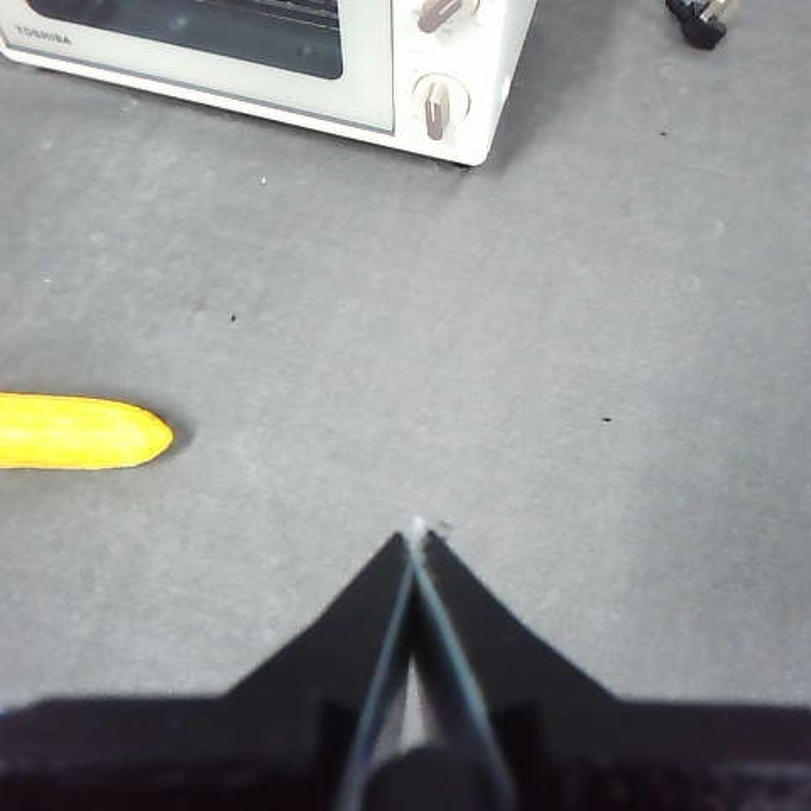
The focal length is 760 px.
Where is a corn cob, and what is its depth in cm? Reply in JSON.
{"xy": [44, 431], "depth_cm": 42.1}
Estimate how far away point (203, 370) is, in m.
0.48
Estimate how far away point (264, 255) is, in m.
0.52
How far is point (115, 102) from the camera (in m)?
0.58
